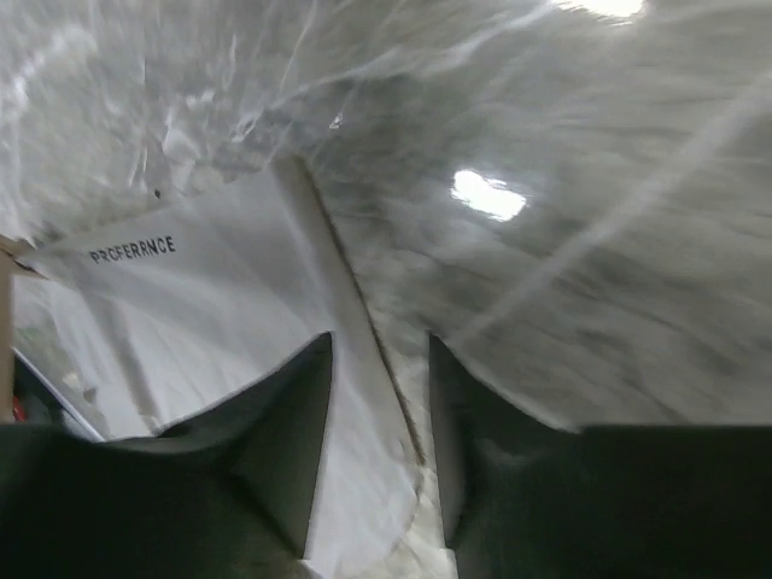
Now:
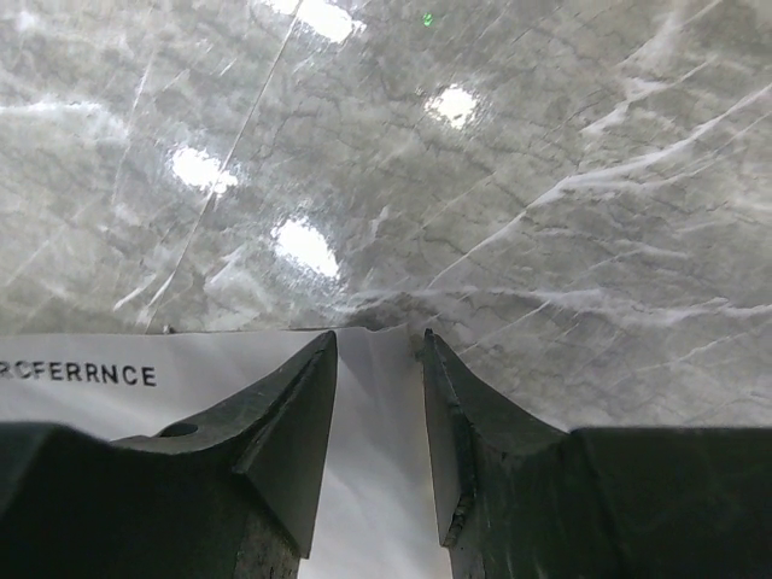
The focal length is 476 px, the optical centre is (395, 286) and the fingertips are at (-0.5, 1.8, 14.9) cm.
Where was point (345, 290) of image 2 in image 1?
[232, 121]
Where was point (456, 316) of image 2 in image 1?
[303, 117]
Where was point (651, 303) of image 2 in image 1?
[441, 45]
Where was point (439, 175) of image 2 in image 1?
out of view
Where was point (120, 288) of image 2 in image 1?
[127, 168]
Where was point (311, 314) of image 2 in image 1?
[221, 150]
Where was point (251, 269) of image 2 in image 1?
[180, 125]
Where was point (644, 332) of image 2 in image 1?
[446, 78]
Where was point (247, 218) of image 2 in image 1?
[167, 83]
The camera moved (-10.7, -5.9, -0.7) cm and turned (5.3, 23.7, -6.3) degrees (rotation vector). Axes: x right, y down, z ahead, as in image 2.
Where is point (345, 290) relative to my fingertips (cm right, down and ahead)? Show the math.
Match in image 1: (232, 121)
Lens distortion: small
Without the rotation = (232, 121) rotated by (-5.3, -23.7, 6.3) degrees = (-6, 100)
Parallax in x = -6 - 345 = -351 px
Pixels from centre = -6 - 395 = -401 px
Depth = (focal length · move right - pixels from centre · move ahead) / parallax = (476 · (-10.7) - (-401) · (-0.7)) / (-351) = (-5093.2 - 280.7) / (-351) = -5373.9 / (-351) = 15.3 cm
Right of the camera = (x - centre x) · depth / focal length = (345 - 395) · 15.3 / 476 = -1.6 cm
Down from the camera = (y - centre y) · depth / focal length = (290 - 286) · 15.3 / 476 = 0.1 cm
Offset = (right, down, depth) - fingertips = (-1.6, 0.1, 15.3) - (-0.5, 1.8, 14.9) = (-1.1, -1.7, 0.4) cm
Between the fingers? no
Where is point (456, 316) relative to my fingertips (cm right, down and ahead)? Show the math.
Match in image 1: (303, 117)
Lens distortion: small
Without the rotation = (303, 117) rotated by (-5.3, -23.7, 6.3) degrees = (96, 118)
Parallax in x = 96 - 456 = -360 px
Pixels from centre = 96 - 395 = -299 px
Depth = (focal length · move right - pixels from centre · move ahead) / parallax = (476 · (-10.7) - (-299) · (-0.7)) / (-360) = (-5093.2 - 209.3) / (-360) = -5302.5 / (-360) = 14.7 cm
Right of the camera = (x - centre x) · depth / focal length = (456 - 395) · 14.7 / 476 = 1.9 cm
Down from the camera = (y - centre y) · depth / focal length = (316 - 286) · 14.7 / 476 = 0.9 cm
Offset = (right, down, depth) - fingertips = (1.9, 0.9, 14.7) - (-0.5, 1.8, 14.9) = (2.4, -0.9, -0.2) cm
Between the fingers? maybe
